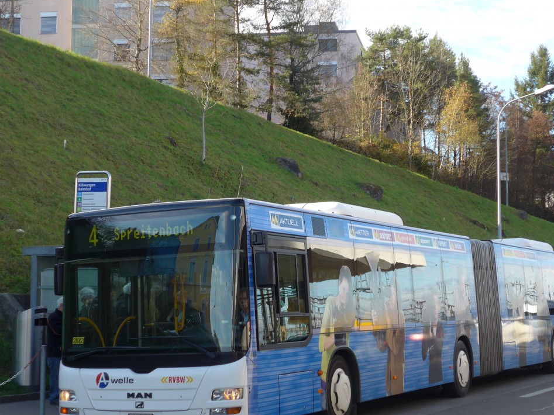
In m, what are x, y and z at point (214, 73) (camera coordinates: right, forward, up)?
(-2.76, 32.82, 5.92)

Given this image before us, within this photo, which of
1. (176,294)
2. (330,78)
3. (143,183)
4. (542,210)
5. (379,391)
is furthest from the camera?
(542,210)

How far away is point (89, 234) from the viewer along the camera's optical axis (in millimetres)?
9089

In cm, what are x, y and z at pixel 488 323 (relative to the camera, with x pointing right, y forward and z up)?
(447, 1568, -245)

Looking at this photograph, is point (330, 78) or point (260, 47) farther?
point (330, 78)

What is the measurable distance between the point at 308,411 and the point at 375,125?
5058cm

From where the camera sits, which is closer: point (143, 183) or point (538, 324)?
point (538, 324)

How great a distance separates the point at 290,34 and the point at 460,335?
3467 centimetres

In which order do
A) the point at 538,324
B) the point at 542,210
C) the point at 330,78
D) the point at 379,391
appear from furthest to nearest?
the point at 542,210
the point at 330,78
the point at 538,324
the point at 379,391

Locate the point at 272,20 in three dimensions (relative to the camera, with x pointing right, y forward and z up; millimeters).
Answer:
(-254, 46609, 11742)

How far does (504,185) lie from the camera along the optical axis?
72.6 metres

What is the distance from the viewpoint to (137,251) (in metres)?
8.71

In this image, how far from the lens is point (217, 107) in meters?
37.6

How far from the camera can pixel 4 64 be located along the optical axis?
24.9 m

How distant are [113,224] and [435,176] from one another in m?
50.2

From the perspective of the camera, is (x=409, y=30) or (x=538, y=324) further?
(x=409, y=30)

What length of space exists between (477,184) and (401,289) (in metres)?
58.1

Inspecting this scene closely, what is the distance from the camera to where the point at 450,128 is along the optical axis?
5664cm

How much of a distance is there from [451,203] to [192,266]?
4109cm

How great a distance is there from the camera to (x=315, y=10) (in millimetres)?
51171

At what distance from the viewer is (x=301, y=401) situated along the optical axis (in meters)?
9.09

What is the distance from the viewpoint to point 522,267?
18026mm

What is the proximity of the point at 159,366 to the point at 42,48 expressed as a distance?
2300 cm
